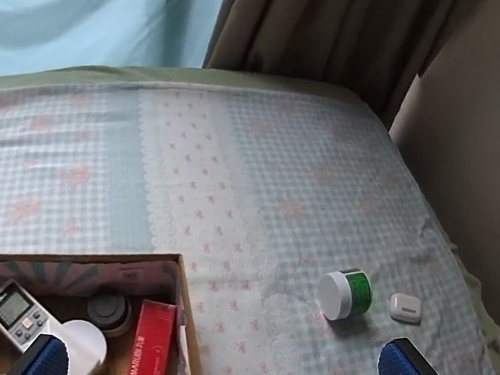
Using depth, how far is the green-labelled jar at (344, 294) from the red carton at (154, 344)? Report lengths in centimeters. 26.4 cm.
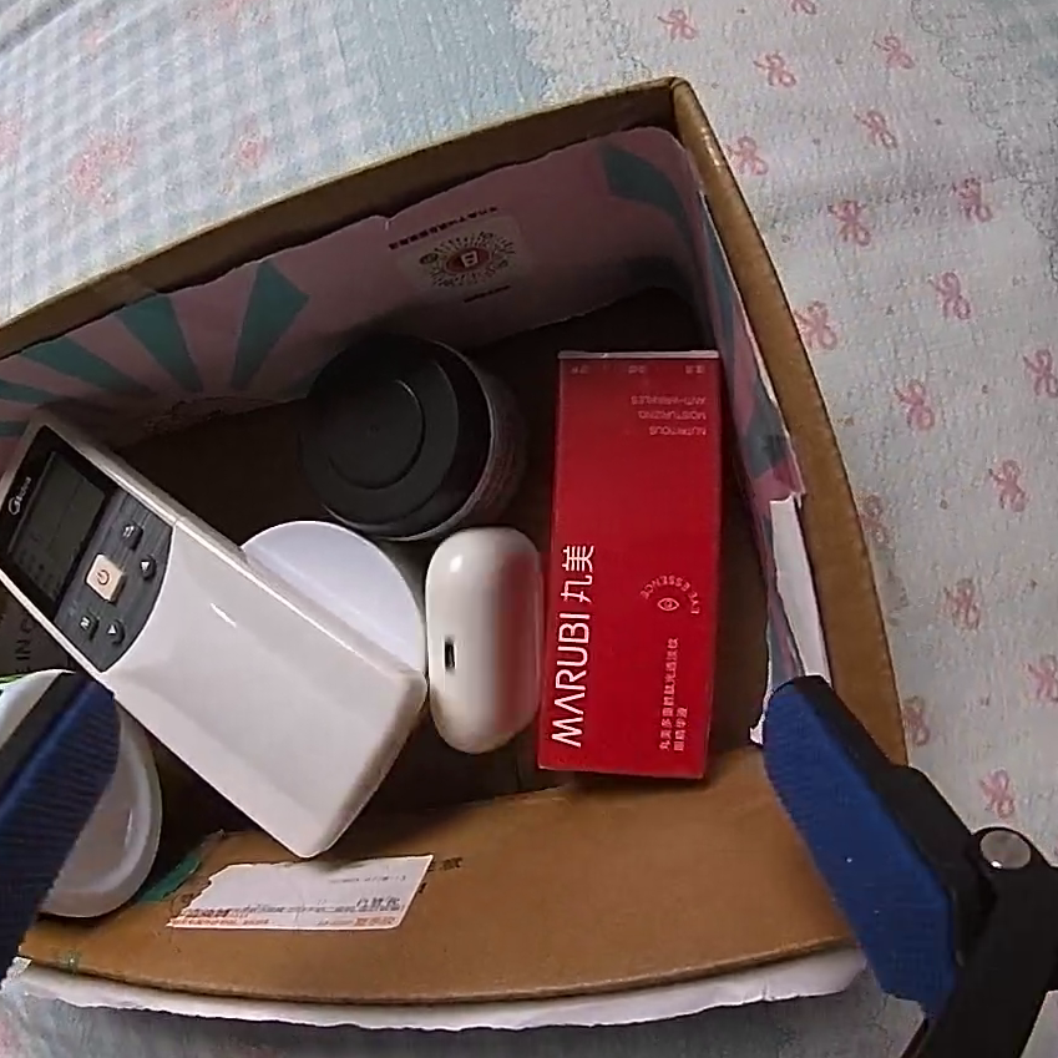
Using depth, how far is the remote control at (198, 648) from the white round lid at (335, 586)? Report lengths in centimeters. 4.0 cm.
